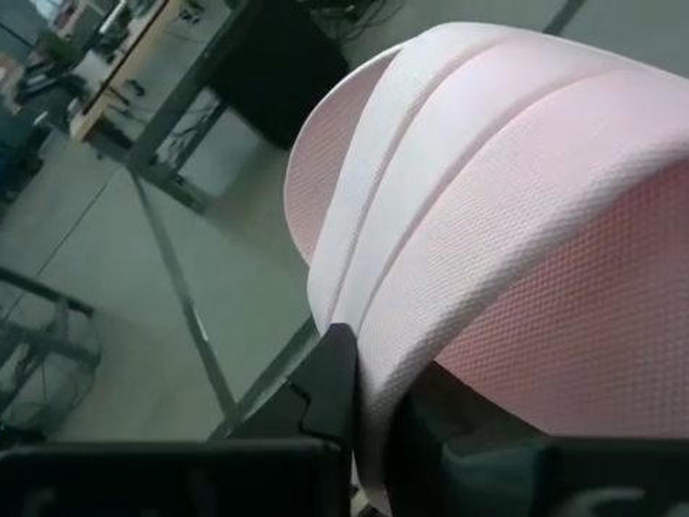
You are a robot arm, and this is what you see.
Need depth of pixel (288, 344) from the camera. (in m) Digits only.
1.83

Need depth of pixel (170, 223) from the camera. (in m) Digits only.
3.04

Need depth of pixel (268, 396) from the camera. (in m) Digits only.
1.77

